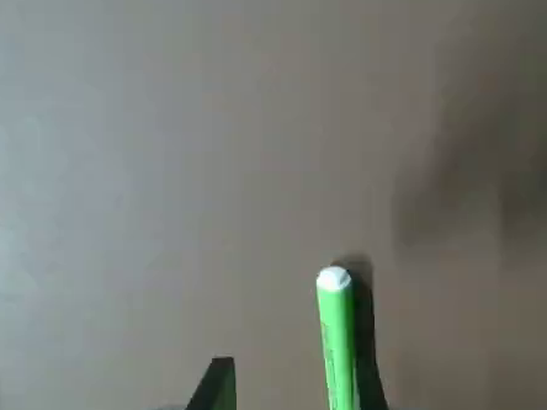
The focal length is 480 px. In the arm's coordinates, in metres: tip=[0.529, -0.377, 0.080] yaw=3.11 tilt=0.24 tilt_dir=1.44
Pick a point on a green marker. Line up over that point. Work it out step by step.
Green marker: at (335, 285)
Going straight down, the gripper lands at: (307, 277)
Error right in the image ≈ 0.013 m
Error up in the image ≈ 0.001 m
Image right, in the arm's axes = (cos(yaw), sin(yaw)) = (cos(3.11), sin(3.11)) = (-1.000, 0.032)
Image up, in the arm's axes = (-sin(yaw), cos(yaw)) = (-0.032, -1.000)
Move = error right × image right + error up × image up = 0.013 × (-1.000, 0.032) + 0.001 × (-0.032, -1.000) = (-0.013, -0.001) m
Target = tip + move = (0.529, -0.377) + (-0.013, -0.001) = (0.516, -0.378) m
Distance to move = √((-0.013)² + (-0.001)²) = 0.013 m
Lined up to begin with (within 0.02 m)? 0.013 < 0.02, so yes
